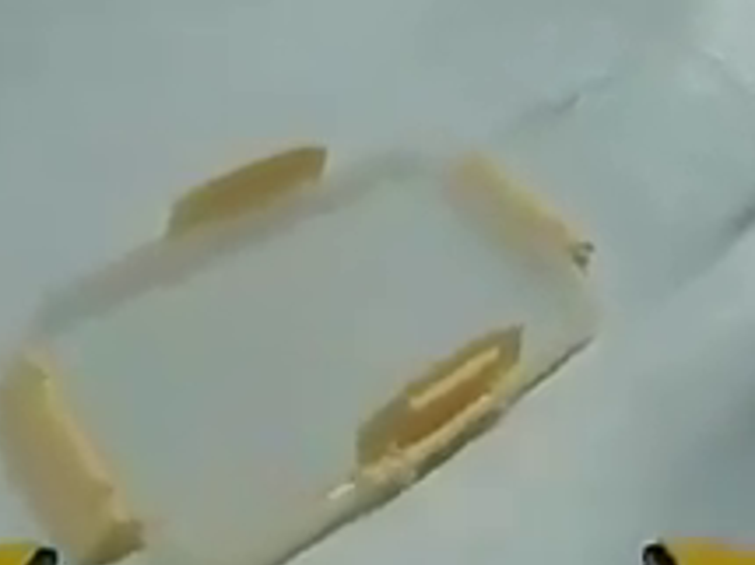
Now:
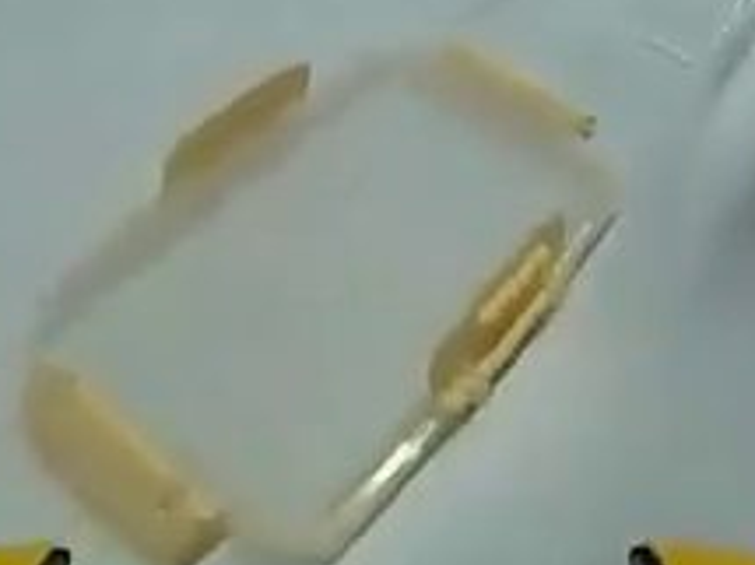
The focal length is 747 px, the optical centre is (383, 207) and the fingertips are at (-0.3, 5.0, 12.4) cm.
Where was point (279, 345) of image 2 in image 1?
[233, 392]
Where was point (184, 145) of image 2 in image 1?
[194, 197]
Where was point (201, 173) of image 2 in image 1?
[206, 227]
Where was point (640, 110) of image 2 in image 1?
[640, 246]
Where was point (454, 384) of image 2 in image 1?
[380, 461]
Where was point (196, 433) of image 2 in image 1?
[134, 448]
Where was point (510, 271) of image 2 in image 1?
[451, 369]
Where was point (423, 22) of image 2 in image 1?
[452, 130]
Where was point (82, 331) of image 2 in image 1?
[61, 342]
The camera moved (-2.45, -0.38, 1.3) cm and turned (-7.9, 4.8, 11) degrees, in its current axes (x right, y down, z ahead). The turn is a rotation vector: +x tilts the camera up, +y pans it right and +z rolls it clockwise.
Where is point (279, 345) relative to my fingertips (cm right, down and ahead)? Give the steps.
In image 1: (233, 392)
Lens distortion: small
Without the rotation = (233, 392) rotated by (7.9, -4.8, -11) degrees = (200, 319)
Parallax in x = 200 - 279 = -79 px
Pixels from centre = 200 - 383 = -183 px
Depth = (focal length * move right - pixels from centre * move ahead) / parallax = (747 * (-2.45) - (-183) * 1.3) / (-79) = (-1830.15 - (-237.9)) / (-79) = -1592.25 / (-79) = 20.2 cm
Right of the camera = (x - centre x) * depth / focal length = (279 - 383) * 20.2 / 747 = -2.8 cm
Down from the camera = (y - centre y) * depth / focal length = (345 - 207) * 20.2 / 747 = 3.7 cm
Offset = (right, down, depth) - fingertips = (-2.8, 3.7, 20.2) - (-0.3, 5.0, 12.4) = (-2.5, -1.3, 7.8) cm
Between the fingers? no
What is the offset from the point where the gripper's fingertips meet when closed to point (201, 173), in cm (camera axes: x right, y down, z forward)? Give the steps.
In image 1: (206, 227)
Lens distortion: small
Without the rotation = (206, 227) rotated by (7.9, -4.8, -11) degrees = (135, 164)
Parallax in x = 135 - 201 = -66 px
Pixels from centre = 135 - 383 = -248 px
Depth = (focal length * move right - pixels from centre * move ahead) / parallax = (747 * (-2.45) - (-248) * 1.3) / (-66) = (-1830.15 - (-322.4)) / (-66) = -1507.75 / (-66) = 22.8 cm
Right of the camera = (x - centre x) * depth / focal length = (201 - 383) * 22.8 / 747 = -5.6 cm
Down from the camera = (y - centre y) * depth / focal length = (173 - 207) * 22.8 / 747 = -1.0 cm
Offset = (right, down, depth) - fingertips = (-5.6, -1.0, 22.8) - (-0.3, 5.0, 12.4) = (-5.3, -6.0, 10.4) cm
Between the fingers? no
